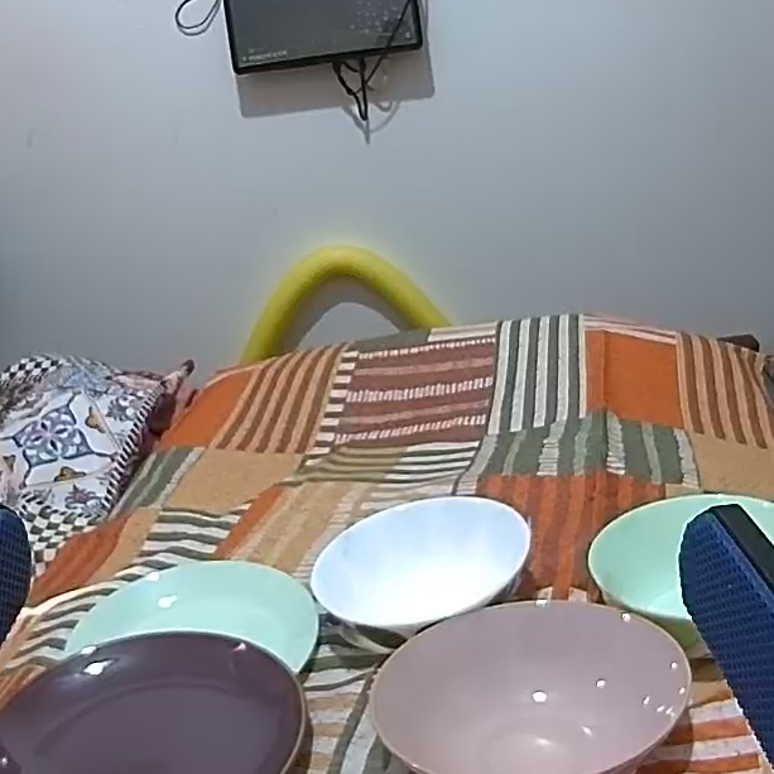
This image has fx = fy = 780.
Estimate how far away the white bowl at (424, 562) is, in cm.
50.7
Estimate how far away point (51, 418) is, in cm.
93.6
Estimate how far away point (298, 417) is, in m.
0.92
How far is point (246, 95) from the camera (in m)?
1.64
